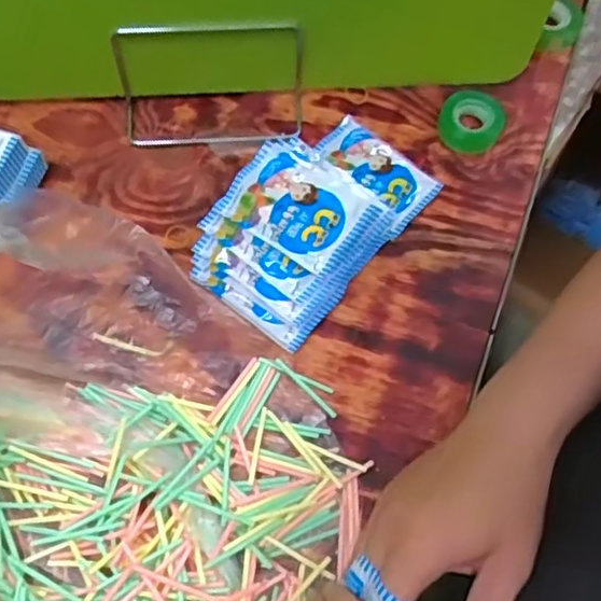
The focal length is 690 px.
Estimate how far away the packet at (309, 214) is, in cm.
51.7
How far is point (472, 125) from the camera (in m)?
0.566
